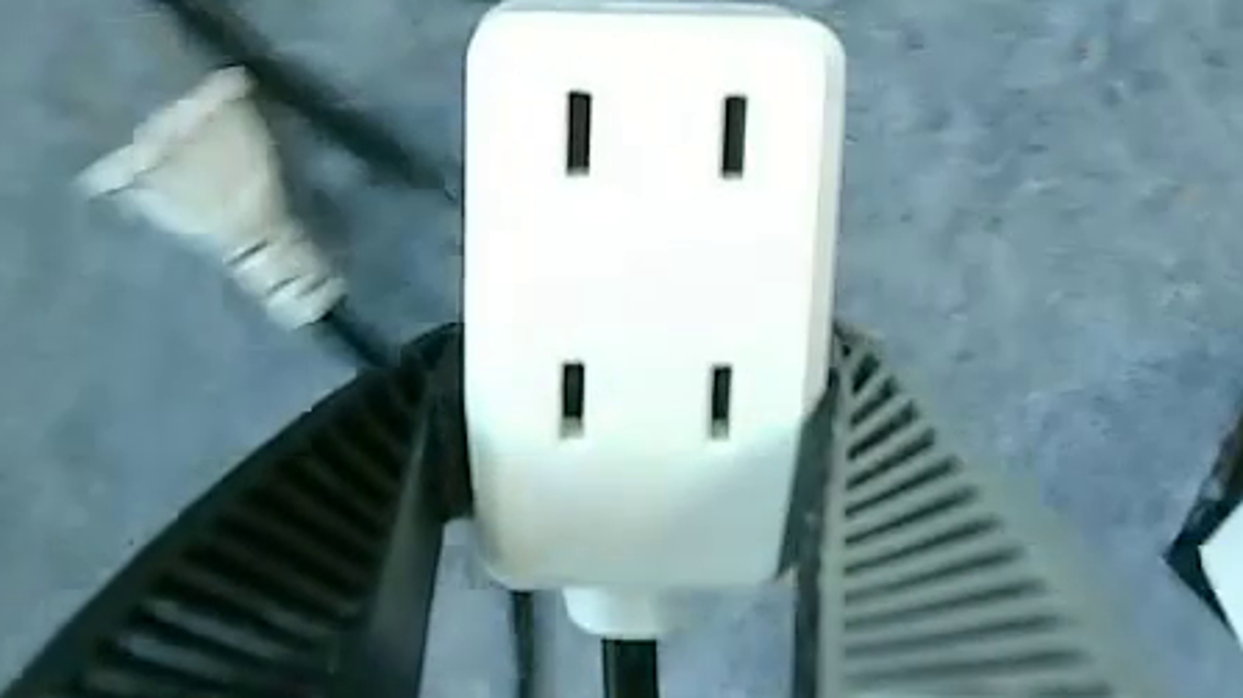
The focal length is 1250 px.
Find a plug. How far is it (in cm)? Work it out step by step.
Pixel: (654, 148)
Endpoints: (466, 317), (830, 324)
Size in the image = sqrt((830 - 466)^2 + (324 - 317)^2) = 364 px
True size: about 3.4 cm
Depth = focal length * true size / size in the image = 1250 * 3.4 / 364 = 11.7 cm
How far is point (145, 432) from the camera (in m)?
0.227
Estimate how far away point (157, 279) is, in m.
0.215
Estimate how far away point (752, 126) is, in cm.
11.0
